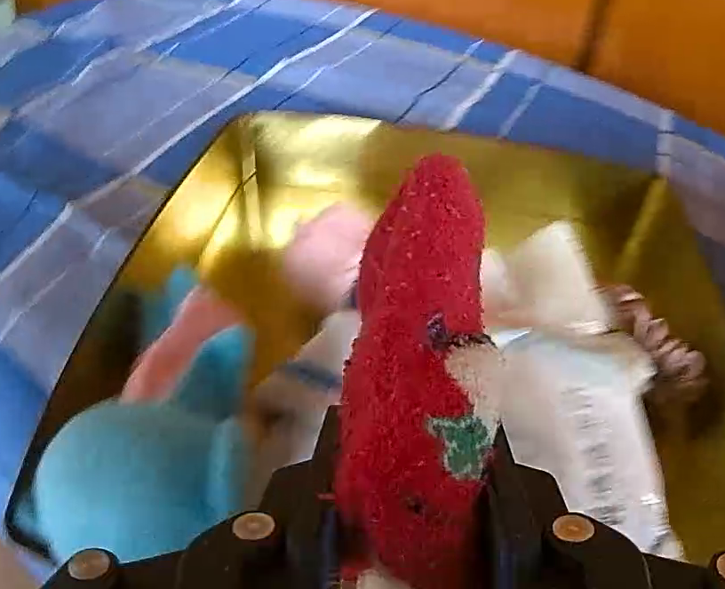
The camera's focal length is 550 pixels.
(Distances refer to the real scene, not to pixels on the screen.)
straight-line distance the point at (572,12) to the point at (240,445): 54.3 centimeters
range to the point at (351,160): 33.2 centimeters
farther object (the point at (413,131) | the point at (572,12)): The point at (572,12)
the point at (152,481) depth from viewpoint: 12.9 centimeters
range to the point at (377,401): 9.2 centimeters
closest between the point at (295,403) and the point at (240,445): The point at (240,445)
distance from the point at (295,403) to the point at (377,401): 10.2 centimeters
